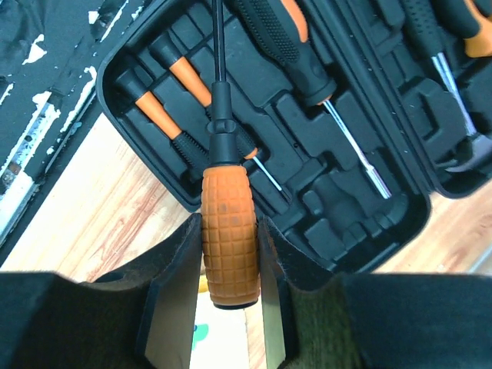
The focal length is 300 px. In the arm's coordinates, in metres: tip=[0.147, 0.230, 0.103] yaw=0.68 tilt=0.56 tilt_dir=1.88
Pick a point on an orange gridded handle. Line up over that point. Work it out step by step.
Orange gridded handle: at (227, 207)
Going straight down, the gripper lands at: (230, 221)
Gap right in the image ≈ -0.004 m
Gap up in the image ≈ 0.015 m
Image right, in the arm's axes = (cos(yaw), sin(yaw)) = (cos(0.68), sin(0.68)) = (0.778, 0.629)
Image up, in the arm's axes = (-sin(yaw), cos(yaw)) = (-0.629, 0.778)
Move = gap right × image right + gap up × image up = -0.004 × (0.778, 0.629) + 0.015 × (-0.629, 0.778) = (-0.013, 0.009) m
New position = tip + move = (0.147, 0.230) + (-0.013, 0.009) = (0.134, 0.239) m
Distance to move = √((-0.013)² + 0.009²) = 0.016 m
Lined up already (within 0.02 m)? 0.016 < 0.02, so yes
